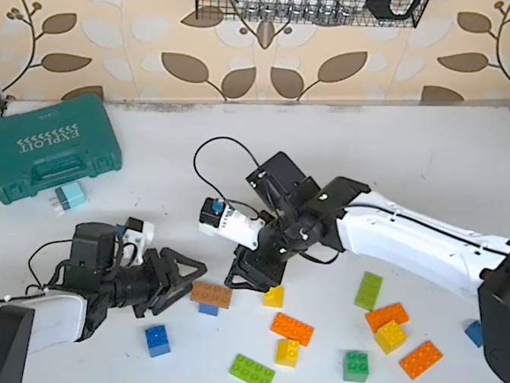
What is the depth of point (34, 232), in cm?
106.4
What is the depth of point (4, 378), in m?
0.467
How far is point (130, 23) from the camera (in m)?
1.105
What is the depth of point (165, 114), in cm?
121.4
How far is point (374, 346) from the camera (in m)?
0.898
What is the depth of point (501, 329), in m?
0.492
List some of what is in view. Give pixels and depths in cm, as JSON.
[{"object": "orange lego brick long", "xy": [284, 324], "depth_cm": 90.6}, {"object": "orange lego brick", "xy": [425, 357], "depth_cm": 87.4}, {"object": "lime green lego brick small", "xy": [370, 284], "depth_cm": 95.2}, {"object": "yellow lego brick", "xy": [286, 355], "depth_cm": 86.8}, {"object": "green lego brick square", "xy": [357, 362], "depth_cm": 84.0}, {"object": "orange lego brick", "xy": [382, 317], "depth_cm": 91.8}]
